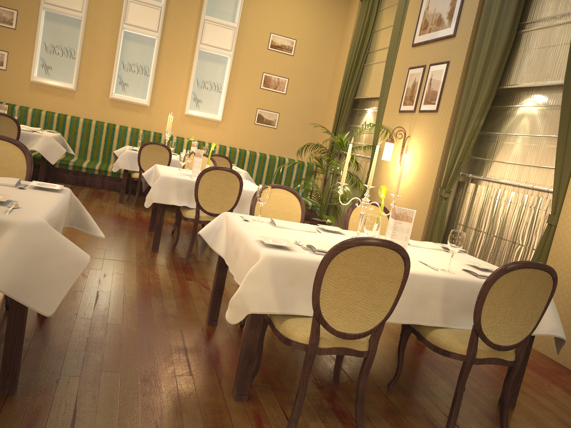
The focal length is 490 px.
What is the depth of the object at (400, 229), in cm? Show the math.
Edges: (414, 210), (404, 249)
Real size ≈ 24.0 cm
Apparent size = √((414 - 404)² + (249 - 210)²) = 40 px
Distance = focal length × real size / apparent size = 490 × 24.0 / 40 = 294.0 cm
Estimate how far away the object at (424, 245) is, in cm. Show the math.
Edges: (408, 242), (442, 247)
Real size ≈ 23.8 cm
Apparent size = √((442 - 408)² + (247 - 242)²) = 34 px
Distance = focal length × real size / apparent size = 490 × 23.8 / 34 = 343.0 cm
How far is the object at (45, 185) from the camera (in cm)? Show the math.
Edges: (27, 182), (62, 188)
Real size ≈ 19.3 cm
Apparent size = √((62 - 27)² + (188 - 182)²) = 36 px
Distance = focal length × real size / apparent size = 490 × 19.3 / 36 = 262.7 cm
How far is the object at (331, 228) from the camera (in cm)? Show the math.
Edges: (317, 226), (343, 231)
Real size ≈ 17.9 cm
Apparent size = √((343 - 317)² + (231 - 226)²) = 26 px
Distance = focal length × real size / apparent size = 490 × 17.9 / 26 = 337.3 cm
